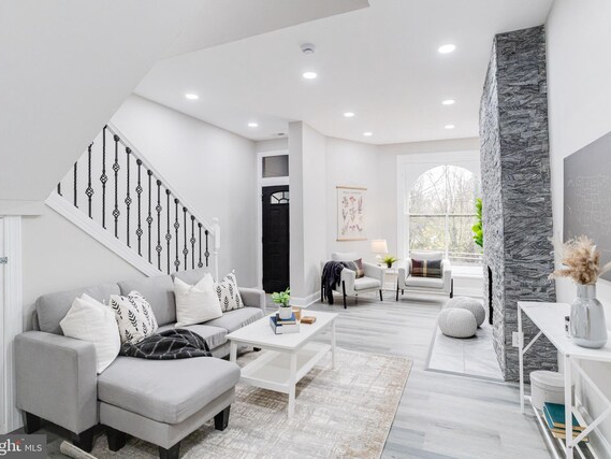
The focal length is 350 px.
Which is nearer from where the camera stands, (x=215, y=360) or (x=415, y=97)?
(x=215, y=360)

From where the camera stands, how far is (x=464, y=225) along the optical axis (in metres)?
6.58

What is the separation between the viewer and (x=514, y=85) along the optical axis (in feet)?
9.37

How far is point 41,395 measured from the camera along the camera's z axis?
2.16 meters

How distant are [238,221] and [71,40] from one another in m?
4.55

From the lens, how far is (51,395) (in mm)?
2105

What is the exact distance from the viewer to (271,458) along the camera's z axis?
6.52 feet

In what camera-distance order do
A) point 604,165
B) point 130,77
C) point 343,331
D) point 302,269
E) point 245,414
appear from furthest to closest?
point 302,269 → point 343,331 → point 245,414 → point 130,77 → point 604,165

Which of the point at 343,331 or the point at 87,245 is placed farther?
the point at 343,331

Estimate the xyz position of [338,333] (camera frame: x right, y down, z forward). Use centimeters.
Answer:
(41, 126, 421)

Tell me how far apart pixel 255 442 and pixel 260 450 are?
3.6 inches

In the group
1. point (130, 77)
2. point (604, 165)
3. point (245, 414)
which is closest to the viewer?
point (604, 165)

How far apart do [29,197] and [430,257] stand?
5.46m

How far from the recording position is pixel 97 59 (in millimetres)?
1864

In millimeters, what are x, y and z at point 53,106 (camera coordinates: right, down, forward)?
(-1392, -676, 1970)

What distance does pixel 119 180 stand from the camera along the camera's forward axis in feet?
13.6

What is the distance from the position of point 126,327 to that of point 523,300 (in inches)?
122

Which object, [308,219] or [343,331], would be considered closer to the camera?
[343,331]

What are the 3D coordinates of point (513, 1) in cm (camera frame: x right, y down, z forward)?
(152, -165, 249)

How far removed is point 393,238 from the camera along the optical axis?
22.9 feet

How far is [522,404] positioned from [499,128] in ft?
7.00

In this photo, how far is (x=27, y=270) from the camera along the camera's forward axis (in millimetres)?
2465

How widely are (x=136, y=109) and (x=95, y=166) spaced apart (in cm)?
90
